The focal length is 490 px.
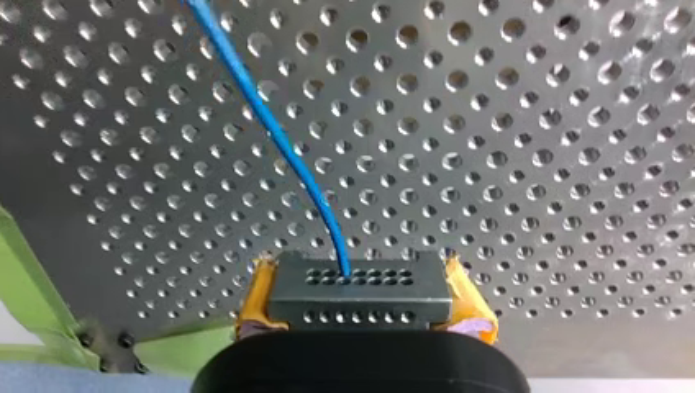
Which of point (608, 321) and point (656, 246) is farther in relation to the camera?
point (608, 321)

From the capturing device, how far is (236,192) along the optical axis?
252mm

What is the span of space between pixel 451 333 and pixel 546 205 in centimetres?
18.0

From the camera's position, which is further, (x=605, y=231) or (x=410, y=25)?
(x=605, y=231)

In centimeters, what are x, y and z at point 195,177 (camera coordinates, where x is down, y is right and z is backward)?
(-1.6, -7.7, -24.7)

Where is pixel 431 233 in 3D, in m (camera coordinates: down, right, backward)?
(0.012, 0.044, -0.260)

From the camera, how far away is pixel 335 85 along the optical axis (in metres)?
0.211

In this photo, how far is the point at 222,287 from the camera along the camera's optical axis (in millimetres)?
299

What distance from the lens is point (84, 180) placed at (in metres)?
0.253

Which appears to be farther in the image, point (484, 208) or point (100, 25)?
point (484, 208)

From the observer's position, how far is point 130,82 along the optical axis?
217mm

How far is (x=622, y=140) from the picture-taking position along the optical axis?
0.219m

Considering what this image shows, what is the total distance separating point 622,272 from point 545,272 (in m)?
0.040

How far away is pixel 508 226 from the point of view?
0.834 feet

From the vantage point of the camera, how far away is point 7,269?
0.302 meters

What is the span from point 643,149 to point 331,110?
5.56 inches

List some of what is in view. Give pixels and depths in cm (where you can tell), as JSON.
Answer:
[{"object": "dark grey connector", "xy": [361, 293], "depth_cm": 11.2}, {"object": "blue cable", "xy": [276, 135]}]
